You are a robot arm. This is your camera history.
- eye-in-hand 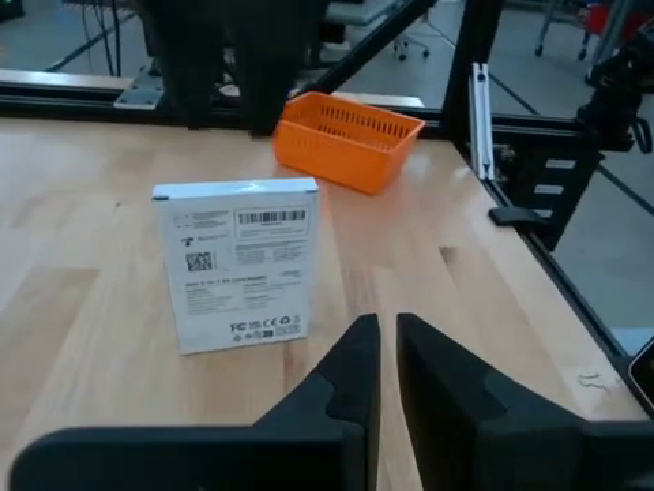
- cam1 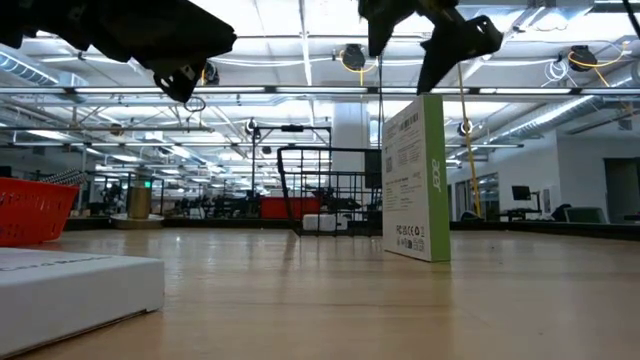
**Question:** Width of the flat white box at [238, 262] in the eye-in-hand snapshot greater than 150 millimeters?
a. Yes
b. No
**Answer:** b

